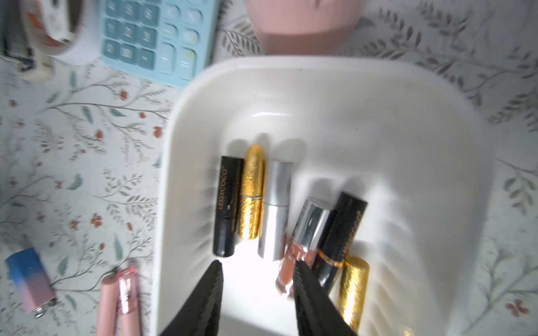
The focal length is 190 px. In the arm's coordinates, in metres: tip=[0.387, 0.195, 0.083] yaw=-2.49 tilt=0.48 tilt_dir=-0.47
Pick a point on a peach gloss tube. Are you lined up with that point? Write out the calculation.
Peach gloss tube: at (303, 241)
Where the gripper would land: (277, 231)
Gap right in the picture ≈ 0.019 m
Gap up in the picture ≈ -0.005 m
Picture right, in the arm's axes = (cos(yaw), sin(yaw)) = (cos(-2.49), sin(-2.49)) = (-0.795, -0.606)
Picture up, in the arm's axes = (-sin(yaw), cos(yaw)) = (0.606, -0.795)
Move = gap right * picture right + gap up * picture up = 0.019 * (-0.795, -0.606) + (-0.005) * (0.606, -0.795) = (-0.018, -0.008) m
Target = tip + move = (0.387, 0.195) + (-0.018, -0.008) = (0.369, 0.187) m
Length of the move = sqrt((-0.018)^2 + (-0.008)^2) = 0.01970 m
Lined up (within 0.02 m)? 0.01970 < 0.02, so yes
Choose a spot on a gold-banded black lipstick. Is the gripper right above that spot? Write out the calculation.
Gold-banded black lipstick: at (341, 233)
Where the gripper would land: (277, 231)
Gap right in the picture ≈ 0.046 m
Gap up in the picture ≈ 0.004 m
Picture right, in the arm's axes = (cos(yaw), sin(yaw)) = (cos(-2.49), sin(-2.49)) = (-0.795, -0.606)
Picture up, in the arm's axes = (-sin(yaw), cos(yaw)) = (0.606, -0.795)
Move = gap right * picture right + gap up * picture up = 0.046 * (-0.795, -0.606) + 0.004 * (0.606, -0.795) = (-0.034, -0.031) m
Target = tip + move = (0.387, 0.195) + (-0.034, -0.031) = (0.353, 0.164) m
Length of the move = sqrt((-0.034)^2 + (-0.031)^2) = 0.046 m
Lined up (within 0.02 m)? 0.046 >= 0.02, so no
